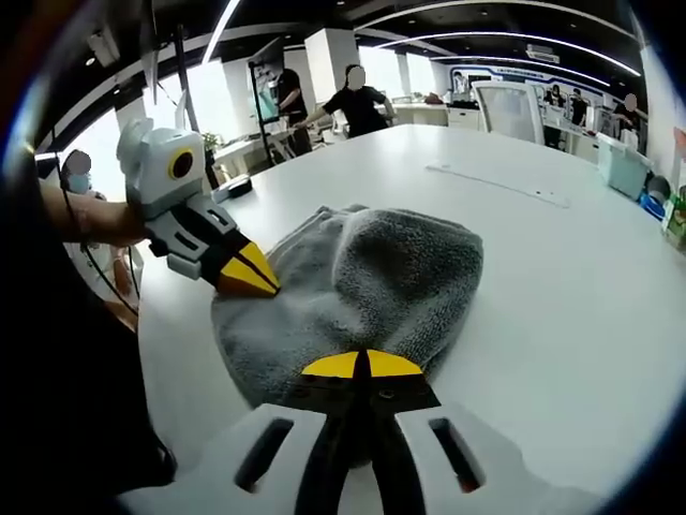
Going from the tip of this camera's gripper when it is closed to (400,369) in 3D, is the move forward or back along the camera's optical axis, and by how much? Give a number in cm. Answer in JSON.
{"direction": "back", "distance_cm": 4.0}

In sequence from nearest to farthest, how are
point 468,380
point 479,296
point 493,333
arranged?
1. point 468,380
2. point 493,333
3. point 479,296

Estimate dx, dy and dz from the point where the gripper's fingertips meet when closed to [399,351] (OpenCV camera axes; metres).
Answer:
(0.013, 0.002, -0.011)

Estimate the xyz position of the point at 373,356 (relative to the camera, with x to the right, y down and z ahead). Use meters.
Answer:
(0.009, 0.053, 0.103)

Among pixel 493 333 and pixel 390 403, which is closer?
pixel 390 403

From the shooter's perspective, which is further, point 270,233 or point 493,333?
point 270,233

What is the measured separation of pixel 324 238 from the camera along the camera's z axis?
20.8 cm

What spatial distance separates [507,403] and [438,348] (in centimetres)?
6.5

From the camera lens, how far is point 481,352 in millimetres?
128

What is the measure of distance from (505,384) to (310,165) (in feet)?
1.952

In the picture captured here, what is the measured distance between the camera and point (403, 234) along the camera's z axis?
0.139m

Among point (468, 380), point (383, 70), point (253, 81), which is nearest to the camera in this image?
point (468, 380)

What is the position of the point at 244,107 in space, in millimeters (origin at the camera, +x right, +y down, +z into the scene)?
(-2107, -2690, 3304)

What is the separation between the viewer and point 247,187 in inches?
19.06

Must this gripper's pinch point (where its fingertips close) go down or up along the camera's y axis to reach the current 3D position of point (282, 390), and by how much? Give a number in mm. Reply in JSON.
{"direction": "down", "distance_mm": 24}

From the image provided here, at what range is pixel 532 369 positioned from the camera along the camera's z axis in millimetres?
104

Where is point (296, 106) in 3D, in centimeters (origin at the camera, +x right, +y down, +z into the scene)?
(-54.9, -131.7, 174.0)

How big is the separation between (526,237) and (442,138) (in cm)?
55.9

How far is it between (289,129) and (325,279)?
2.208m

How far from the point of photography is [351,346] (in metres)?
0.121

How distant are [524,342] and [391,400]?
0.127 m

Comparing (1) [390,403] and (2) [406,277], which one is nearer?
(1) [390,403]

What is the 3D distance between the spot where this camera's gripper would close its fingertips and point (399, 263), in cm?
5.0

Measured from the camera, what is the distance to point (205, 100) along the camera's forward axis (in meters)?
2.731

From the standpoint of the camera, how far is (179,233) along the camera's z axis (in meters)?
0.149

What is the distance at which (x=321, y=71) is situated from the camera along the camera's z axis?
3.243 m

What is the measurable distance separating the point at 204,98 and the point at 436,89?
18.815ft
